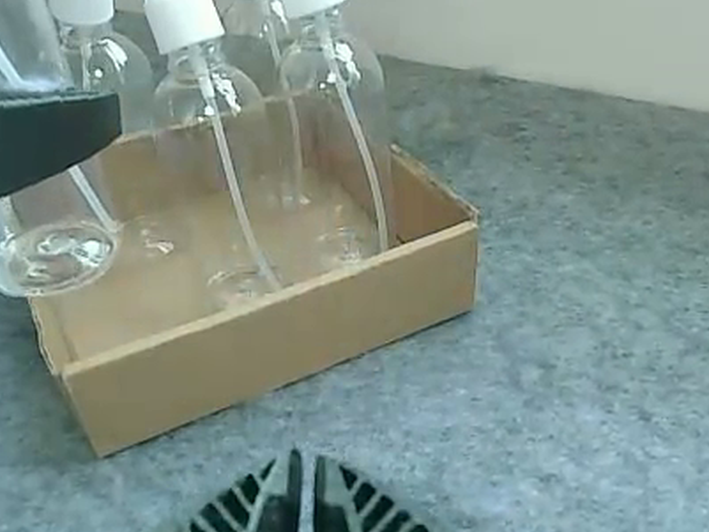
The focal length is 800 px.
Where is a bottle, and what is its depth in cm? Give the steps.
Pixel: (333, 80)
Endpoints: (282, 84), (378, 62)
Apparent size = √((378 - 282)² + (84 - 62)²) = 98 px
True size ≈ 3.6 cm
Distance = focal length × true size / apparent size = 800 × 3.6 / 98 = 29.4 cm
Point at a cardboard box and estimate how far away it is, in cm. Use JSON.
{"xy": [144, 361], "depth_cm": 25.2}
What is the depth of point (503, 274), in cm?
33.0
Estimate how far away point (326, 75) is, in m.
0.284
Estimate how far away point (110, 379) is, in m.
0.250
